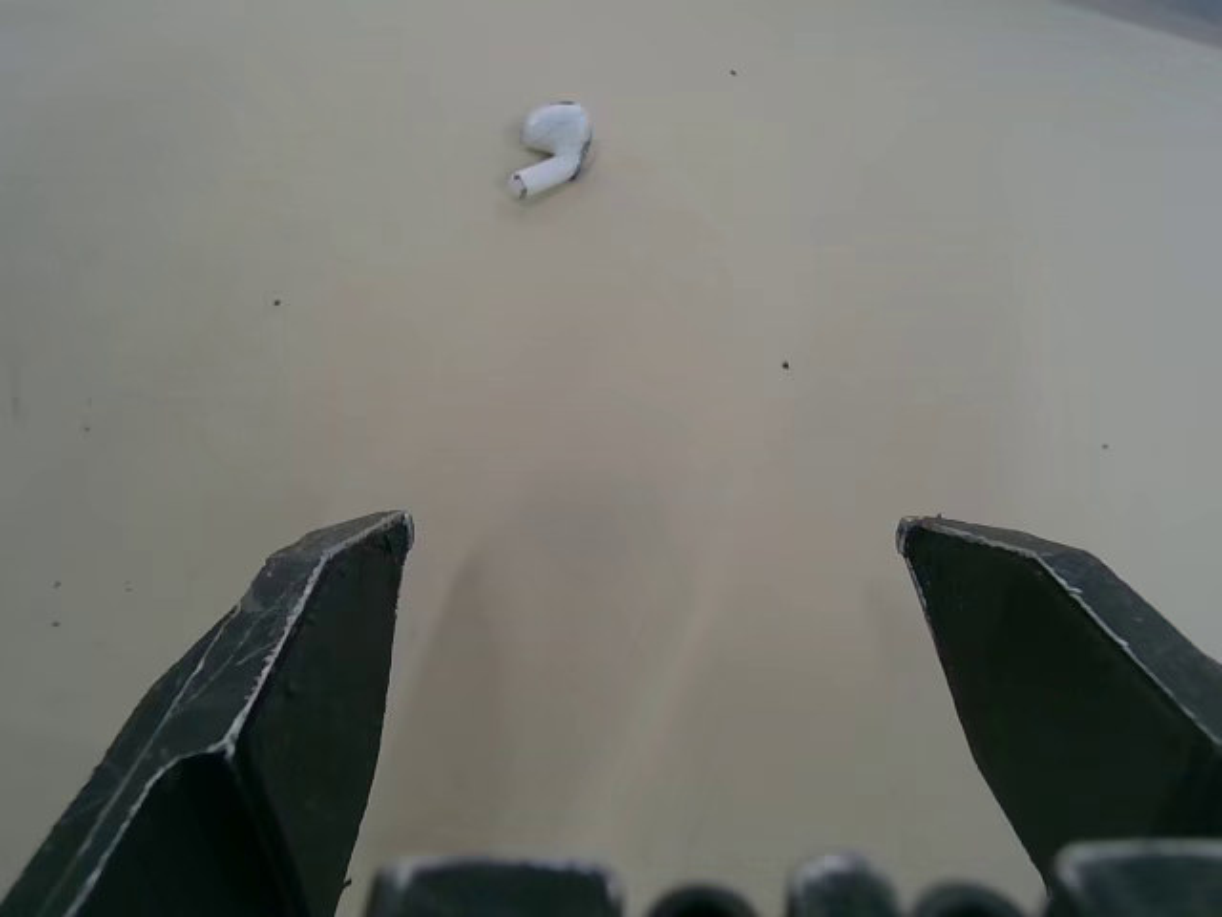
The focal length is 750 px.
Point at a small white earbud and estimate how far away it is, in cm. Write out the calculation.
Position in the image: (552, 144)
Edge pixels: (524, 145), (585, 159)
Apparent size = √((585 - 524)² + (159 - 145)²) = 63 px
Physical size ≈ 1.5 cm
Distance = focal length · physical size / apparent size = 750 · 1.5 / 63 = 17.9 cm
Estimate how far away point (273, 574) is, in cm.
7.3
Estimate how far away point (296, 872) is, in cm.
6.4
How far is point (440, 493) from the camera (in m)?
0.128
